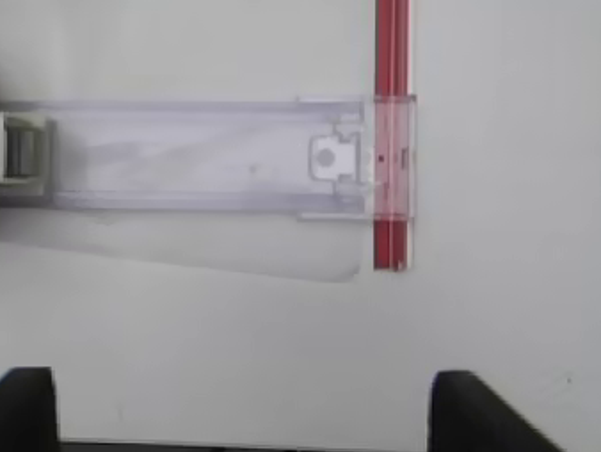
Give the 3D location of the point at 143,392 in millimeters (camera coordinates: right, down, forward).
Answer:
(-50, 53, 274)

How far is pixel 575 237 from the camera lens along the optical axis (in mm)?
269

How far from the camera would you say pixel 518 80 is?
0.881ft

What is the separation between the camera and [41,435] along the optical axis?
0.358 ft

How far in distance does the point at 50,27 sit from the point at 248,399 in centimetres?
13.4

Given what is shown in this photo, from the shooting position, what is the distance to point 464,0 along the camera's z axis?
0.27 m

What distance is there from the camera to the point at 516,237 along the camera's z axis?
27.0 cm

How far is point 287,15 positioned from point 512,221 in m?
0.09

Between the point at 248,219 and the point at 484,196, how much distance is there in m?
0.07

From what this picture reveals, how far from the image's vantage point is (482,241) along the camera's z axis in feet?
0.89

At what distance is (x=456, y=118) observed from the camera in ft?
0.88

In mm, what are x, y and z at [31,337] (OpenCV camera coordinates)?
(-86, 36, 275)

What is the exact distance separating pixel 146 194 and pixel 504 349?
12.0 centimetres

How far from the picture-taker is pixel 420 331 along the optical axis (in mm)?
271

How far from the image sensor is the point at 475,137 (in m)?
0.27

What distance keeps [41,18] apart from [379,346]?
0.488ft

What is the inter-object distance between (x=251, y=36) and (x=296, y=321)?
90mm

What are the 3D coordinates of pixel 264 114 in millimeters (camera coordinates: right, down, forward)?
(-11, -35, 270)
